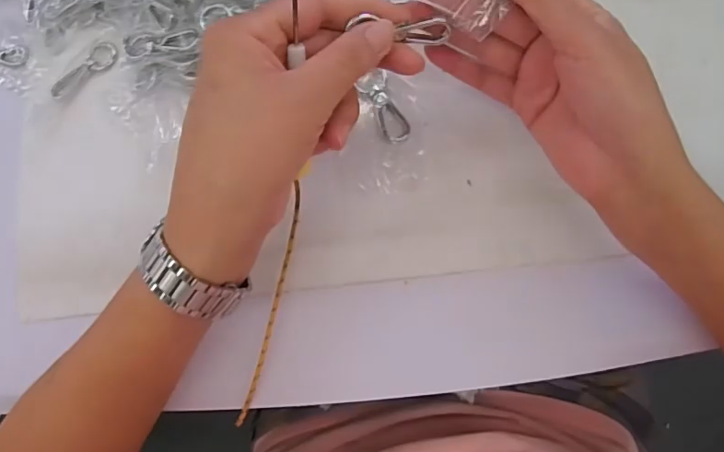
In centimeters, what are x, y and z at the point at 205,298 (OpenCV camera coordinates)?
(-7.4, 3.3, 25.8)

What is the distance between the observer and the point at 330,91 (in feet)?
0.856

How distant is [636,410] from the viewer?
46.4 centimetres

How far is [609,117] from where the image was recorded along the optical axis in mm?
245

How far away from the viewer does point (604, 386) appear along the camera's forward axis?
1.509ft

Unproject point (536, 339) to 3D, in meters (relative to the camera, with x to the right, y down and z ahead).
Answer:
(0.110, 0.069, 0.338)

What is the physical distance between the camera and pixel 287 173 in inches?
10.13

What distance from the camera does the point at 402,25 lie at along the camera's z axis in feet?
0.941

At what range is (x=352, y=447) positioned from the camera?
42.5 cm

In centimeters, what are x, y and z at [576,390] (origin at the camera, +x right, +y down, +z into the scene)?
(19.3, 14.3, 46.5)

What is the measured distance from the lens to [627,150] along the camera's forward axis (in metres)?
0.243

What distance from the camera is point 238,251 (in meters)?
0.259
